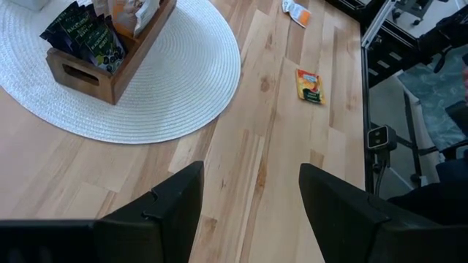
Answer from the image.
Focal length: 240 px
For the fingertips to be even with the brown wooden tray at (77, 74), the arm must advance 7.7 in.
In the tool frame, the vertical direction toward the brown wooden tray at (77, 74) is up.
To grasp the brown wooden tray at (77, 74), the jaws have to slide left.
